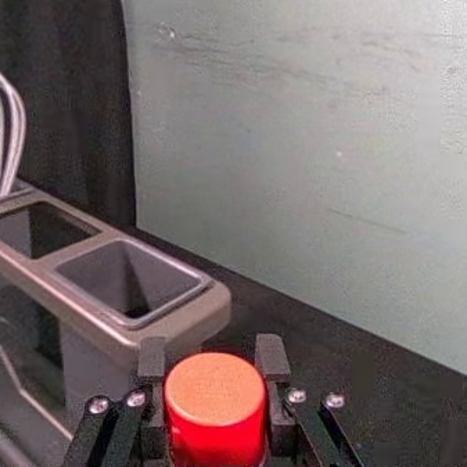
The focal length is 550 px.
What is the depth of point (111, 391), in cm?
24.8
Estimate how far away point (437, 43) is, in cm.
64.8
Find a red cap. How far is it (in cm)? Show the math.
Position in the image: (215, 398)
Edges: (164, 410), (268, 410)
Size in pixels = 268 - 164 = 104 px
Physical size ≈ 2.6 cm
Distance = focal length × physical size / size in pixels = 550 × 2.6 / 104 = 13.8 cm
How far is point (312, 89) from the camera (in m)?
0.78
